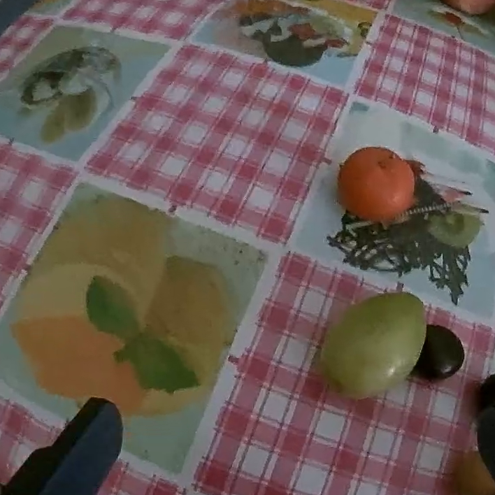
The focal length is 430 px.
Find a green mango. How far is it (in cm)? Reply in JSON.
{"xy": [372, 346], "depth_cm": 16.6}
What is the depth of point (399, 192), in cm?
20.8
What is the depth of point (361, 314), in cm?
17.5
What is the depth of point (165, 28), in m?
0.269
